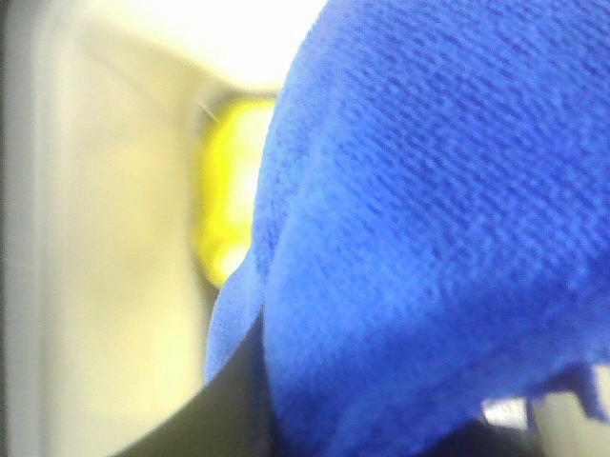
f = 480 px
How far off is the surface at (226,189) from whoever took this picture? 14.3 inches
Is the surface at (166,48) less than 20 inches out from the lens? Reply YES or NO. YES
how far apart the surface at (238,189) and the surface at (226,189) 0.4 inches
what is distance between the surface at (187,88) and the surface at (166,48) 1.7 inches
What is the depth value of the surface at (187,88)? 14.8 inches
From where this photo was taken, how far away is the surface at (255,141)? 14.5 inches
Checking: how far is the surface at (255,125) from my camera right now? 14.6 inches
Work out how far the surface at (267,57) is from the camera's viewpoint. 14.7 inches
